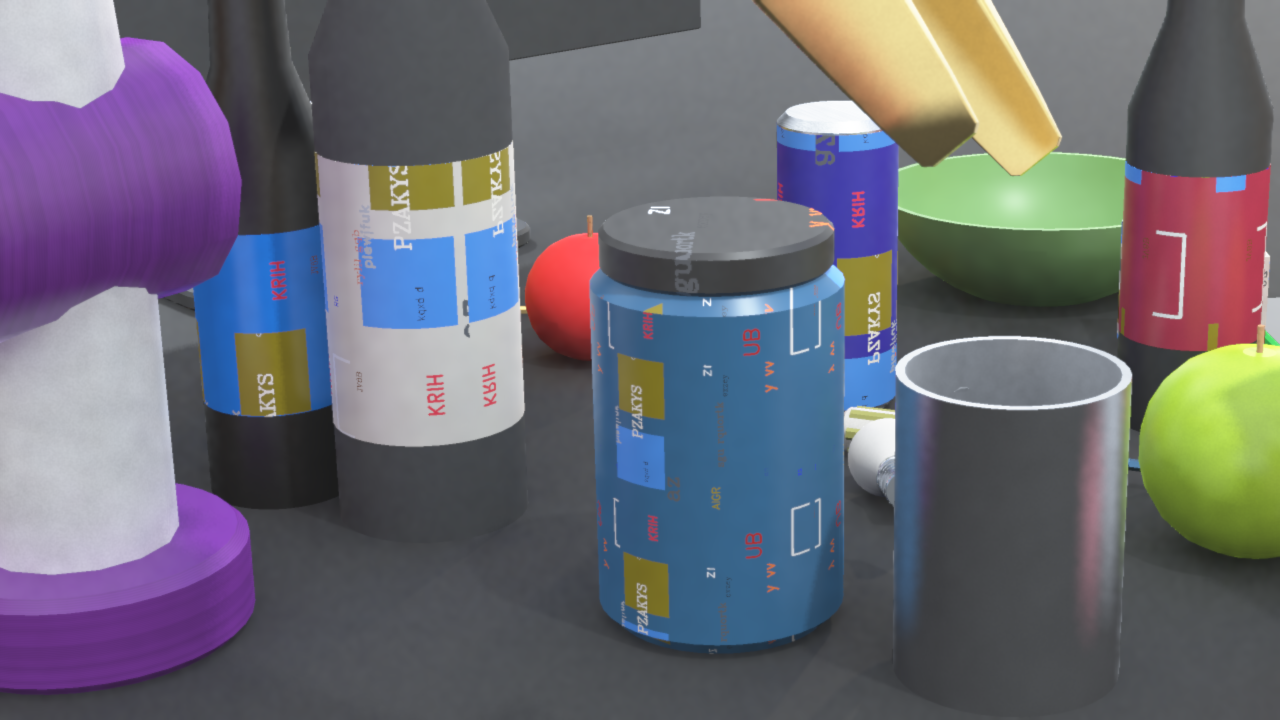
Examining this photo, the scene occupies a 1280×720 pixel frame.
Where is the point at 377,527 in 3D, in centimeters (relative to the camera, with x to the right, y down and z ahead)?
(-10.3, 6.5, 88.6)

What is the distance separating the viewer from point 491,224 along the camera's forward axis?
33.80 inches

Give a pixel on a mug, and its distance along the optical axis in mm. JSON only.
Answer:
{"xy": [1009, 523], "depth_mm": 710}

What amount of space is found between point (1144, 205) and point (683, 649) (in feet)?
1.012

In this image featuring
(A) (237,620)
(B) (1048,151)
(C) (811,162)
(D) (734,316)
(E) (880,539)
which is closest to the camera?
(B) (1048,151)

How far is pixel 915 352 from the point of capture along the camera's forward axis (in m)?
0.755

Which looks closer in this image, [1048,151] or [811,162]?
[1048,151]

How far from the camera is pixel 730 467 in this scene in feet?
2.472

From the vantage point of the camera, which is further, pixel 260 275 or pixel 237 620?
pixel 260 275

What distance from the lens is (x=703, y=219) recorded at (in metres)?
0.778

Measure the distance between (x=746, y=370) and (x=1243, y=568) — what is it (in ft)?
0.734

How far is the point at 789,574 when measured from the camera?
772 mm

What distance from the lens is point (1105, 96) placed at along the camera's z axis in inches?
65.60

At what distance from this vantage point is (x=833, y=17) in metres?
0.484

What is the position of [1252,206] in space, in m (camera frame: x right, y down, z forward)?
(0.255, -0.064, 0.945)

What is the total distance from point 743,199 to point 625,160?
0.708 metres

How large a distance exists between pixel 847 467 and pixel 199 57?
477 millimetres

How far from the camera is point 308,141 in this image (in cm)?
89.0

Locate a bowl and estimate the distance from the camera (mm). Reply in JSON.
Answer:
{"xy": [1017, 203], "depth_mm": 1258}
